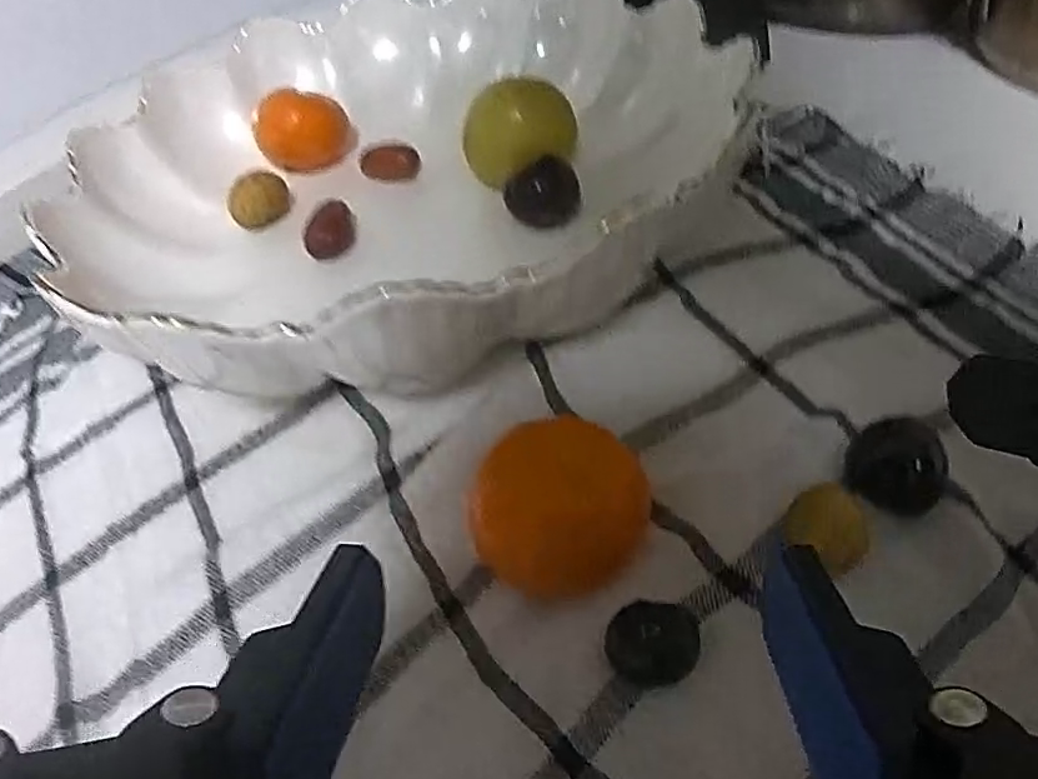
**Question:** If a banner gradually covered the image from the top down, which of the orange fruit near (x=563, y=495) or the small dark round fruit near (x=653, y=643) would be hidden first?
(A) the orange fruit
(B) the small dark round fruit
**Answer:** (A) the orange fruit

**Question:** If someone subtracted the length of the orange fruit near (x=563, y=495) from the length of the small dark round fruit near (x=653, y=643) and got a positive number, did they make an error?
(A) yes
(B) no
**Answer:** (A) yes

